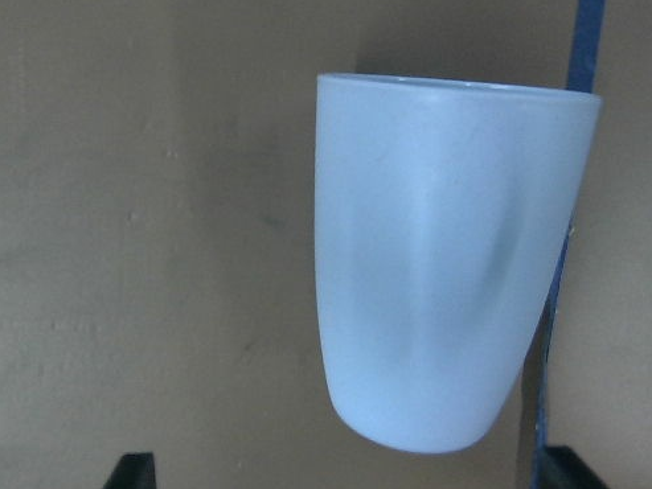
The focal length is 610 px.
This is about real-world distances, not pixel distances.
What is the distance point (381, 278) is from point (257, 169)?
7.1cm

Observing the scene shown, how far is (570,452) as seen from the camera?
0.142 metres

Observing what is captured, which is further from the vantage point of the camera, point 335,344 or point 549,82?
point 549,82

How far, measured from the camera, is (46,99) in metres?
0.199

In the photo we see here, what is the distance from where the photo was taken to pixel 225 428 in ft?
0.760

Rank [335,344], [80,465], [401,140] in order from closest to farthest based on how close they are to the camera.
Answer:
[401,140] → [335,344] → [80,465]

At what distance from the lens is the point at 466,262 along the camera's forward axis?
0.157 meters

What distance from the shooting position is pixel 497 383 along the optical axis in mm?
178

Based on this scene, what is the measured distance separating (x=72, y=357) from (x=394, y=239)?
131 millimetres

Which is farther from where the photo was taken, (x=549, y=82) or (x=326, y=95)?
(x=549, y=82)

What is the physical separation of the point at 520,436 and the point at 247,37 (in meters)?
0.185

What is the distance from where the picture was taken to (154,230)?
0.212 meters

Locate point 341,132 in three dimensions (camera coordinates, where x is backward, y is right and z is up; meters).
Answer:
(-0.164, 0.004, 0.030)

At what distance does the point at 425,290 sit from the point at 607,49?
0.125 meters

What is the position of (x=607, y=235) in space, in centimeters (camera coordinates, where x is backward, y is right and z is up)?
(-23.7, 10.6, 0.3)

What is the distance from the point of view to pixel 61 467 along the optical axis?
226mm

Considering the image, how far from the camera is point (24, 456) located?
0.223m

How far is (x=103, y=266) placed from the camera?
0.213 metres

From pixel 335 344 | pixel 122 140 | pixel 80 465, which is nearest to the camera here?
pixel 335 344

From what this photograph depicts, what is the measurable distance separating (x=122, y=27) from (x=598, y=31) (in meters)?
0.163

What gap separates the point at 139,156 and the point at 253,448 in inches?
4.63

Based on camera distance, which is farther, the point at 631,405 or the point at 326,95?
the point at 631,405

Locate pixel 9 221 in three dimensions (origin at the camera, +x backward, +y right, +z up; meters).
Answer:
(-0.205, -0.108, 0.008)
